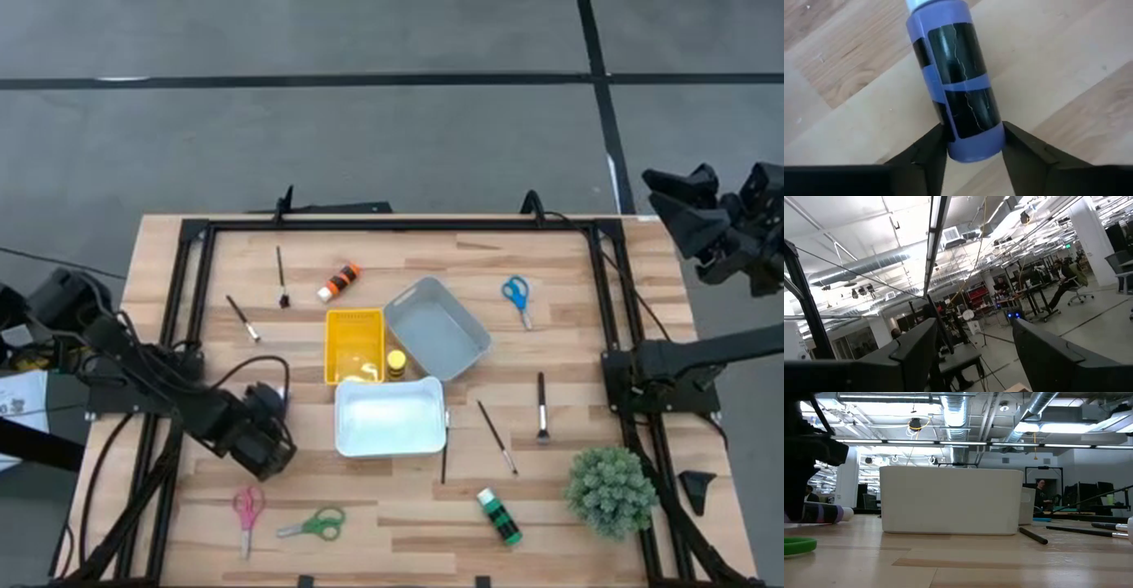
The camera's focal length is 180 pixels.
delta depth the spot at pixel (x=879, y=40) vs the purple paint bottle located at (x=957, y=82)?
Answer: 26 mm
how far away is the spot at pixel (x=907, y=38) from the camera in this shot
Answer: 109 mm
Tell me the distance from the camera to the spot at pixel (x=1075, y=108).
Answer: 121 mm
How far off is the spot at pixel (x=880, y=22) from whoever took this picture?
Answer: 107 mm
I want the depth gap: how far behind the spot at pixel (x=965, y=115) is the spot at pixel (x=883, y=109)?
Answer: 31 mm
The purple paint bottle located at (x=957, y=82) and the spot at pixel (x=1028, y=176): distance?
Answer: 50 mm
